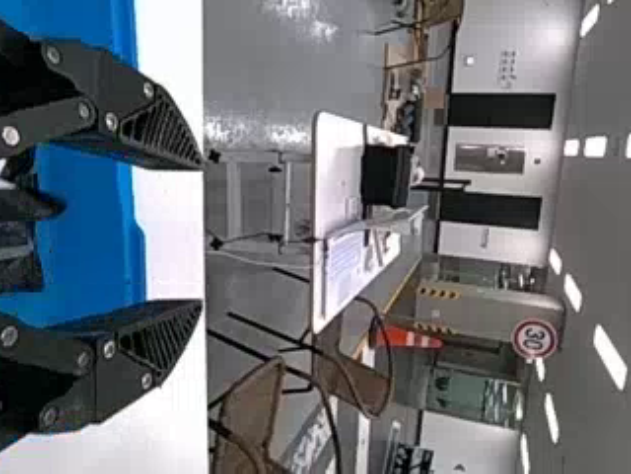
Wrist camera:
1. Find the depth of point x=578, y=368. Report lengths in m.
5.87m
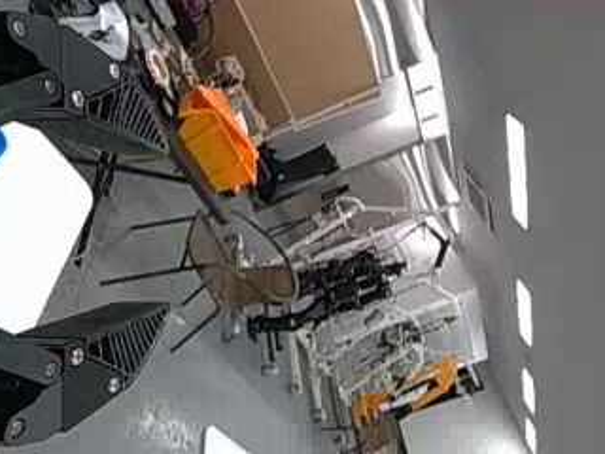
2. Find the depth of point x=390, y=430. Report lengths in m.
4.10m
